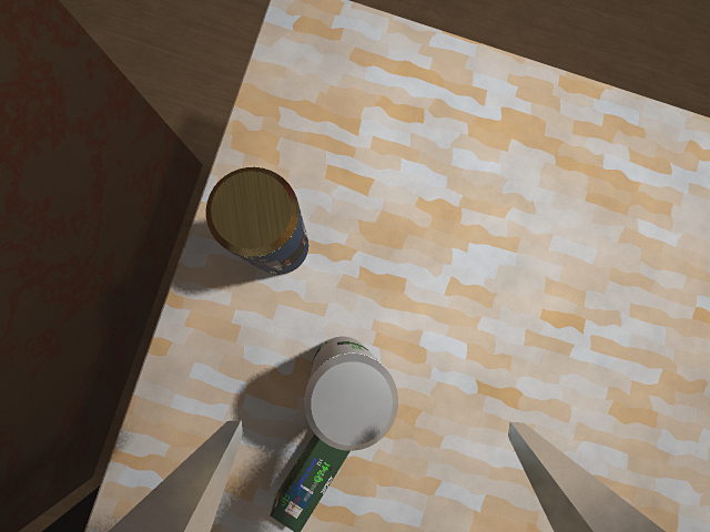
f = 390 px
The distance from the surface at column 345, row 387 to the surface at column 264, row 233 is 0.097m.
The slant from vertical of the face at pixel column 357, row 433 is 90 degrees.
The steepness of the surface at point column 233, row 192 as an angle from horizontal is 0 degrees.
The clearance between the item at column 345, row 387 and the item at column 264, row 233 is 0.069m.
